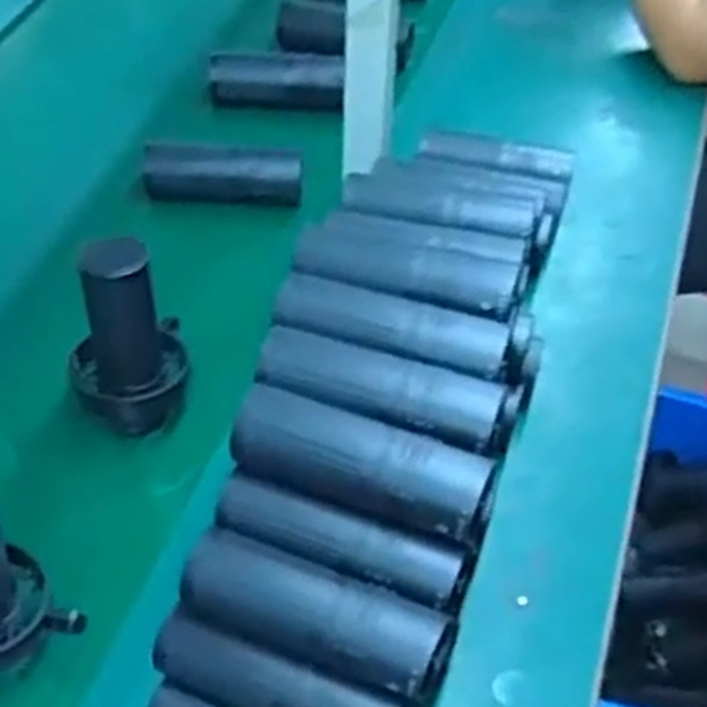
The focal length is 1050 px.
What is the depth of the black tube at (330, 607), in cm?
62.2
